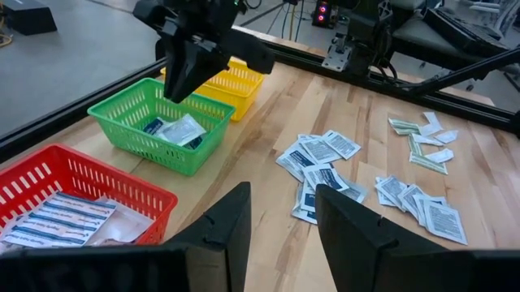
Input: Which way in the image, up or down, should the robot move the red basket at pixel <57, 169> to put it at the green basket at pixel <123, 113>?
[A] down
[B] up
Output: [B] up
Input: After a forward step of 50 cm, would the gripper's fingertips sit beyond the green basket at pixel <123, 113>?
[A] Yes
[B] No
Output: [A] Yes
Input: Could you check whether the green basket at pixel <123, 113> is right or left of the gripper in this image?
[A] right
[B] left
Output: [B] left
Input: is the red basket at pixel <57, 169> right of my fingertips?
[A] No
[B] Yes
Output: [A] No
